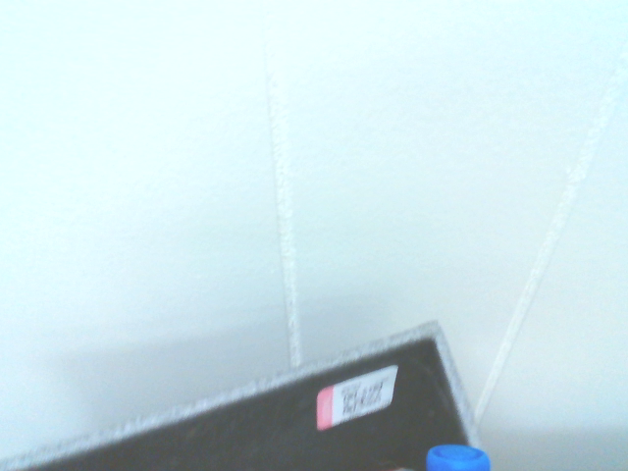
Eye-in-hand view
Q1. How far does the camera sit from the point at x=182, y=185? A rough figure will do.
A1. Estimated at 27 cm.

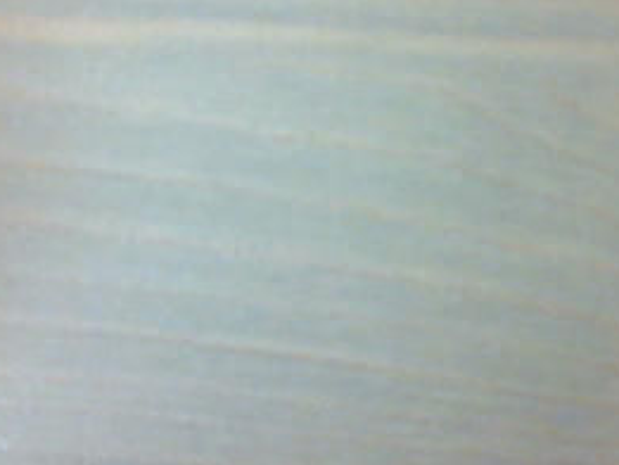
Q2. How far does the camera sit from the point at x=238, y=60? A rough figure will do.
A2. Estimated at 16 cm.

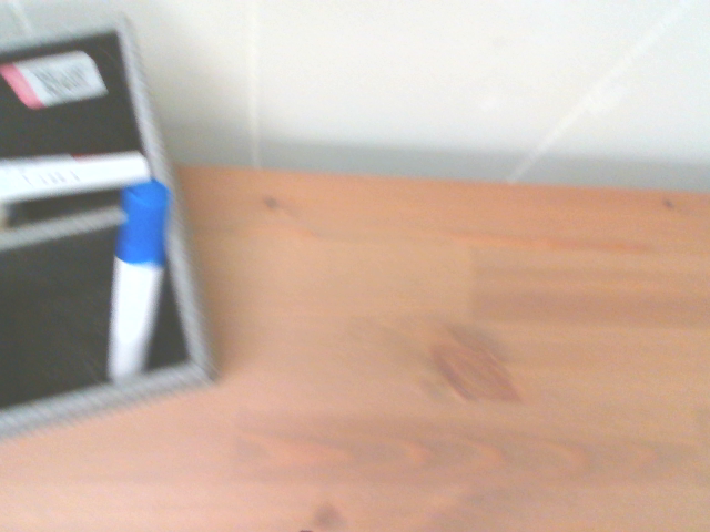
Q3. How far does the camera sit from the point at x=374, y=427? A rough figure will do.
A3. Estimated at 35 cm.

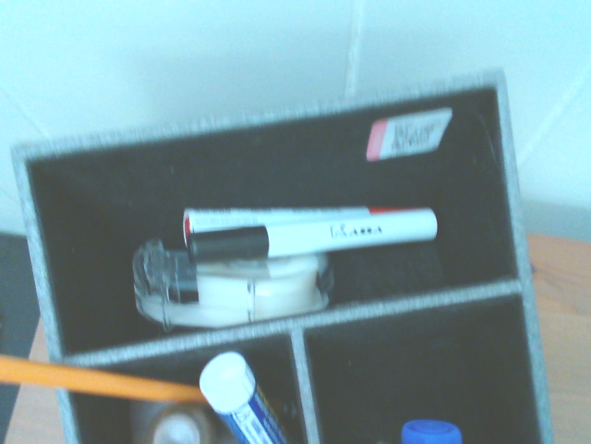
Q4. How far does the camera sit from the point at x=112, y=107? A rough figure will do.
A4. Estimated at 30 cm.

